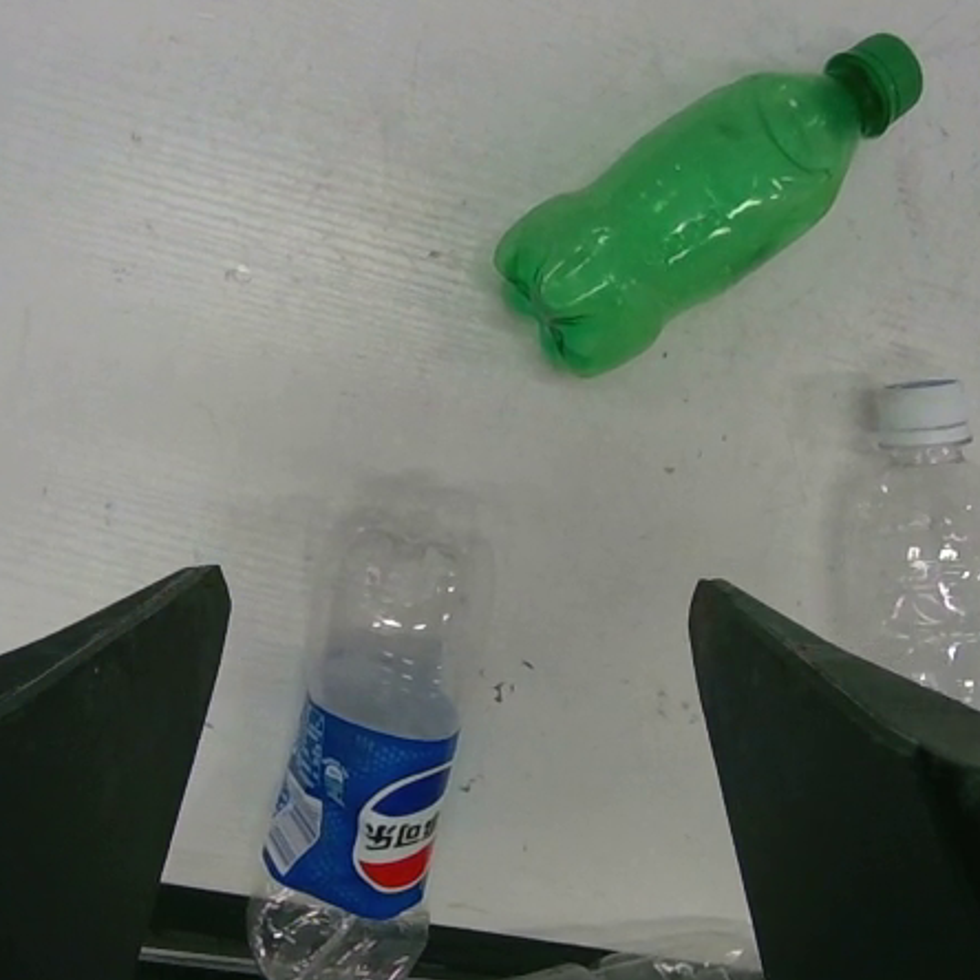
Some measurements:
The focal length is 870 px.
To get to the blue Pepsi label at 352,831 in this view, which way must the white cap at 917,411 slide, left or right?
left
Horizontally in the image, which side of the gripper is the bottle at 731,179 on?
right
Assess: does a 4 centimeters forward motion of the gripper take the fingertips past the blue Pepsi label?
yep
To head to the blue Pepsi label, should the white cap at 917,411 move down or up in the image?
down
